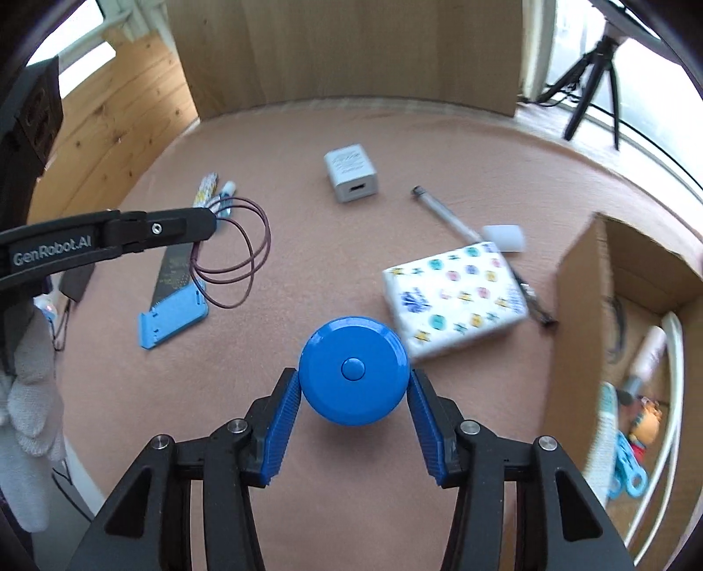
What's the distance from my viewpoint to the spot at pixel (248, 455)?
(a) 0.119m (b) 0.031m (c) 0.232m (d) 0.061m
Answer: d
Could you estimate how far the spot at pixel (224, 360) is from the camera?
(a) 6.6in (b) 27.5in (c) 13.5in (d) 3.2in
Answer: a
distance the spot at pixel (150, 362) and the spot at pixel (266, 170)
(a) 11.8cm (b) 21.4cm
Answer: b
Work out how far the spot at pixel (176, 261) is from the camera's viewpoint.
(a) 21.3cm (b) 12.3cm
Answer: a
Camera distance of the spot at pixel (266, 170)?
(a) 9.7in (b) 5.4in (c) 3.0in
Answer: a
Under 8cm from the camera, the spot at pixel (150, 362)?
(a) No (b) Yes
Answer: a
